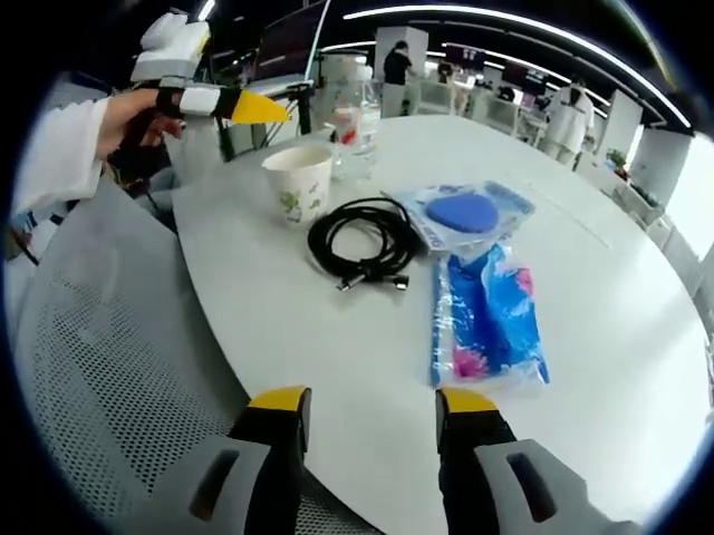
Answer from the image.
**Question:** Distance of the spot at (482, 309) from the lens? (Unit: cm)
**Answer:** 18.3 cm

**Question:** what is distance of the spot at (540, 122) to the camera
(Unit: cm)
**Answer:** 195.1 cm

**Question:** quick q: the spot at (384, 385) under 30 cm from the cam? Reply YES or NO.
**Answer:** YES

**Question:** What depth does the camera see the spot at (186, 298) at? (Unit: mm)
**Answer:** 194 mm

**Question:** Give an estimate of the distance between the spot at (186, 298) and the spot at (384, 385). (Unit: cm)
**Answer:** 21.4 cm

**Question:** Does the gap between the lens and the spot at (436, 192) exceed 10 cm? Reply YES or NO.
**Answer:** YES

